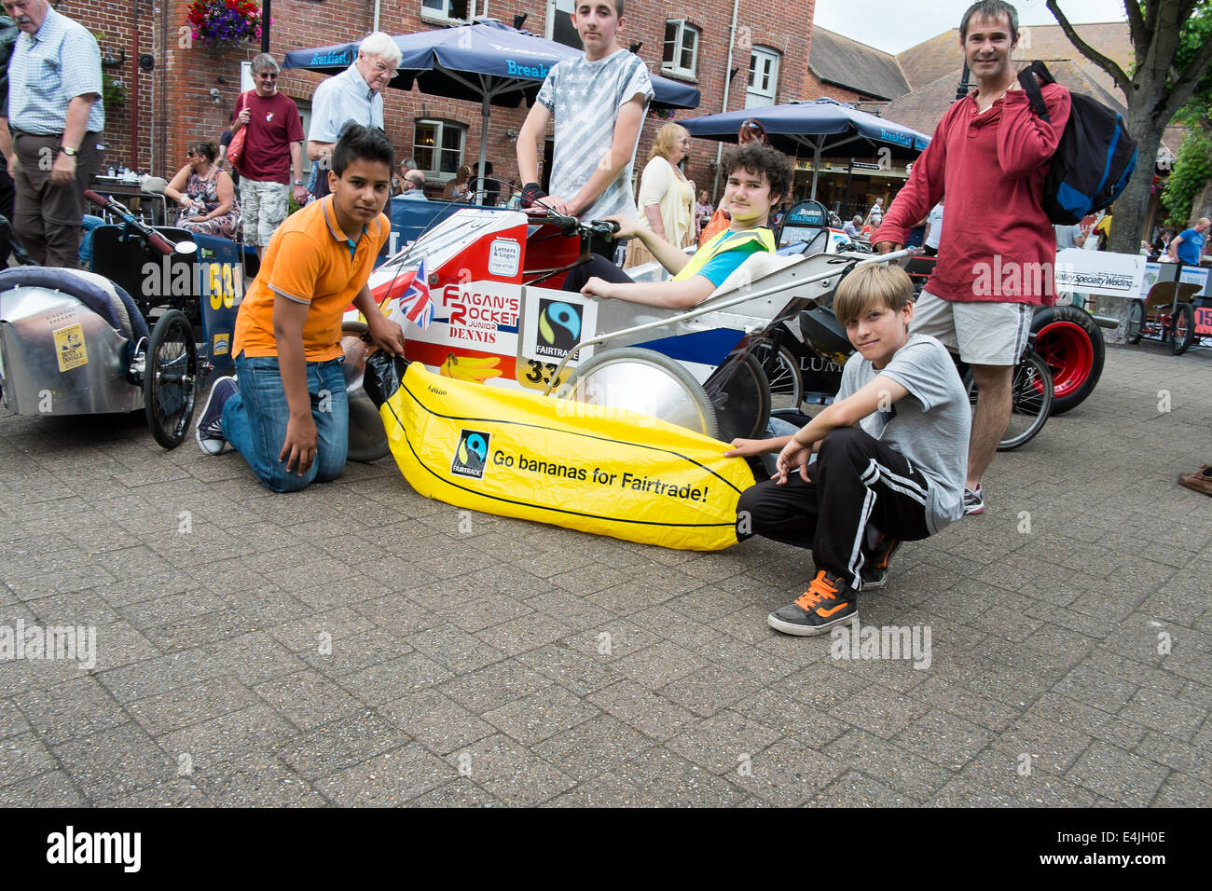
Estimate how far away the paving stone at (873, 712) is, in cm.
259.4
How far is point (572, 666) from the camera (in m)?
2.688
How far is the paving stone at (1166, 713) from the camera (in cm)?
269.7
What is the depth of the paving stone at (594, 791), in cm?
212.3
